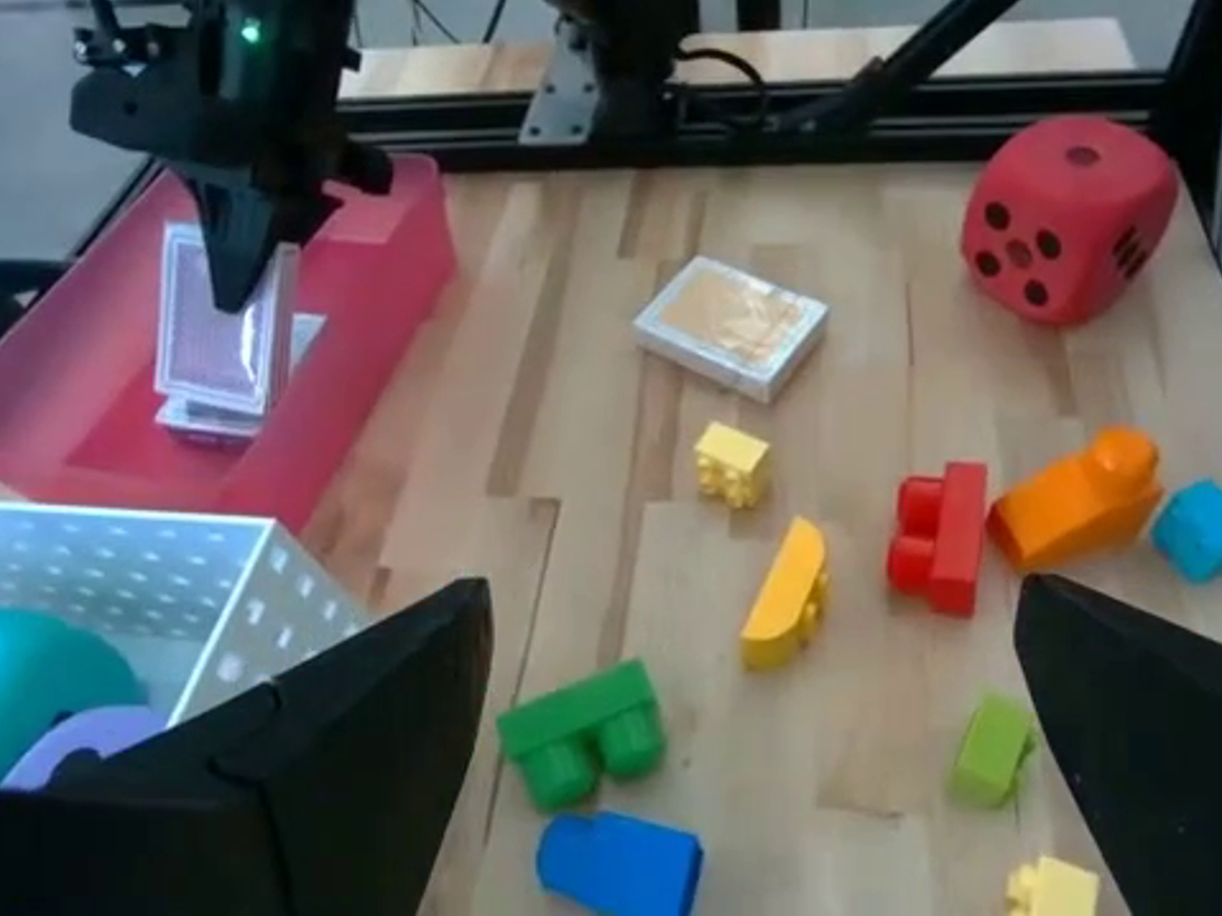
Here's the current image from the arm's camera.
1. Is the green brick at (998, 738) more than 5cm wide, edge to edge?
no
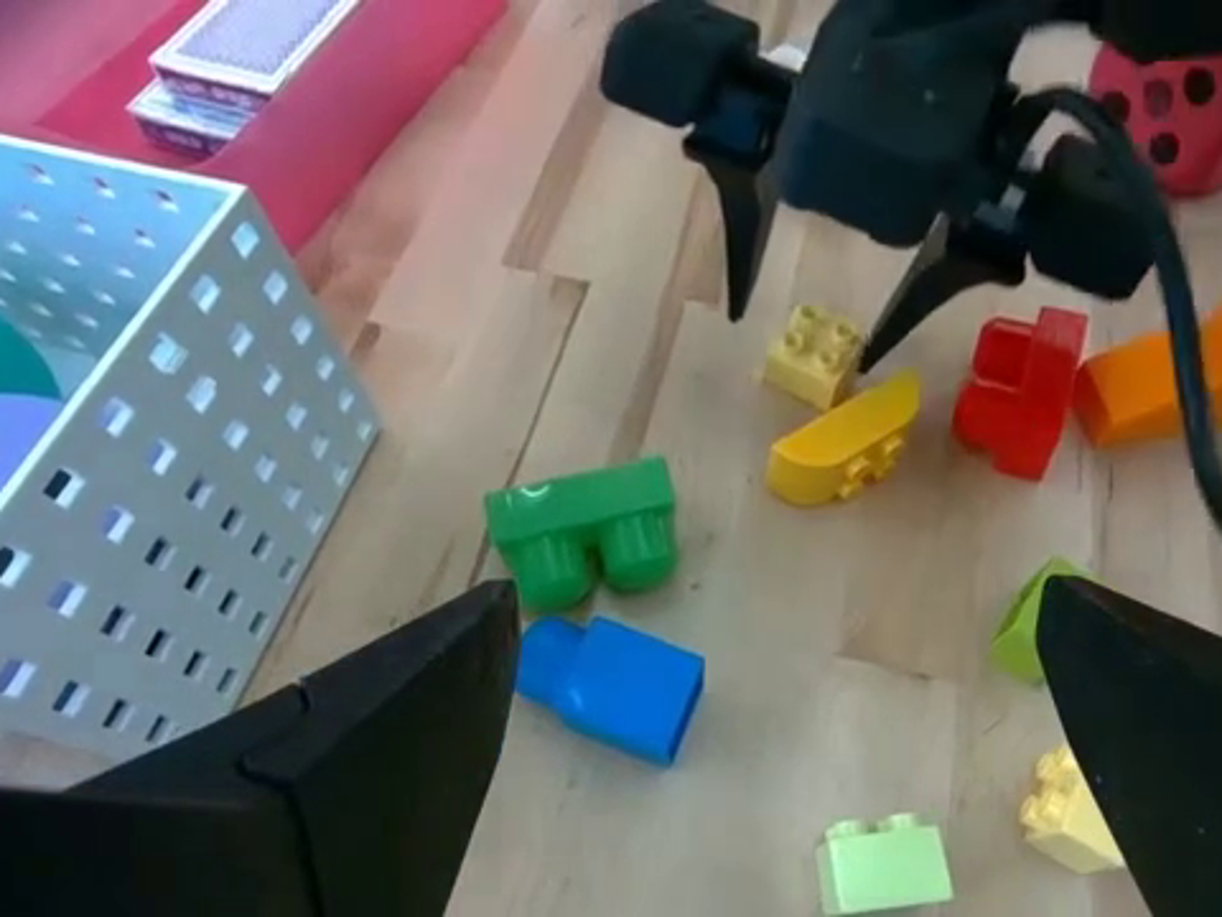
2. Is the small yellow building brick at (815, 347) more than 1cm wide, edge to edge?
yes
